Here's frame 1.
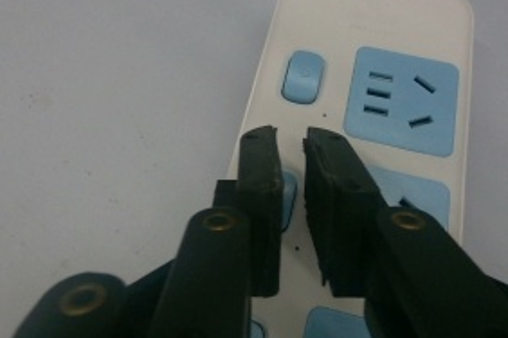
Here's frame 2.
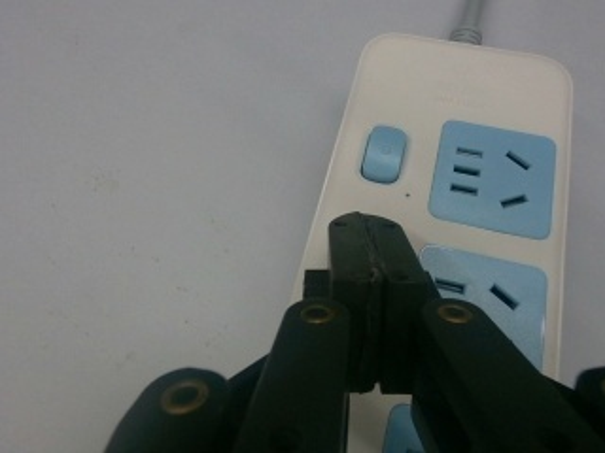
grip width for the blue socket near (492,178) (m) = 0.033
